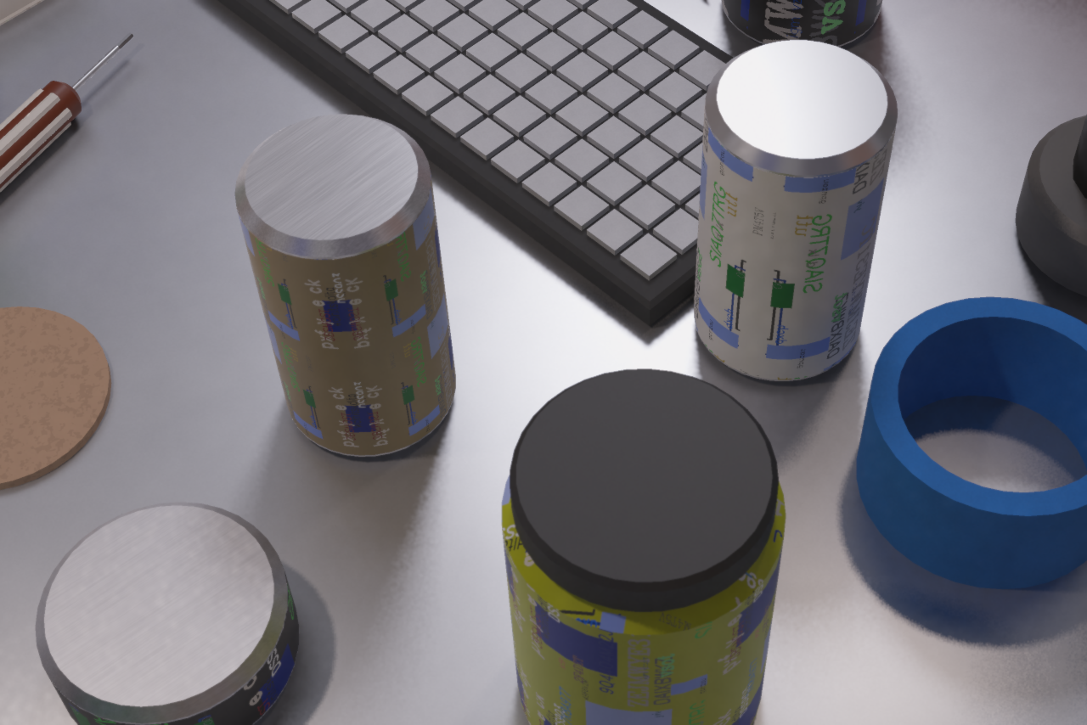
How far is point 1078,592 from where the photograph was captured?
61.3 cm

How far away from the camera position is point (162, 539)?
59.8 centimetres

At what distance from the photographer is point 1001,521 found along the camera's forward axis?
581mm

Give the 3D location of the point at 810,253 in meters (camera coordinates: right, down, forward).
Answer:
(0.094, -0.038, 0.610)

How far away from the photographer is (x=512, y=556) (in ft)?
1.650

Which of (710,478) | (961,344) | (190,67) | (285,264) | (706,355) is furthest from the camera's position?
(190,67)

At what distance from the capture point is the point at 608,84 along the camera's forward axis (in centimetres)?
75.4

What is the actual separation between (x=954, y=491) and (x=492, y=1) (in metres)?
0.334

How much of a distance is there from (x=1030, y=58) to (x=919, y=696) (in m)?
0.326

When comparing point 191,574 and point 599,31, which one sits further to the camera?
point 599,31

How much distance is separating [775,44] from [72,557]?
0.992 feet

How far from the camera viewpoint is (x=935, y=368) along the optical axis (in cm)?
64.7

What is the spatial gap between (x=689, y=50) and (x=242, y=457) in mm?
270

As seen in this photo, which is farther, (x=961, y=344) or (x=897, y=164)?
(x=897, y=164)

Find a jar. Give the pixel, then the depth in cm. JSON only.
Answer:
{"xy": [642, 553], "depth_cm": 47.9}

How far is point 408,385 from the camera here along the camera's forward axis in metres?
0.629

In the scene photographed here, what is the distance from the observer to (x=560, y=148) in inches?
28.85

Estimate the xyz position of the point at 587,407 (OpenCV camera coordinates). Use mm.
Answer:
(13, 13, 510)
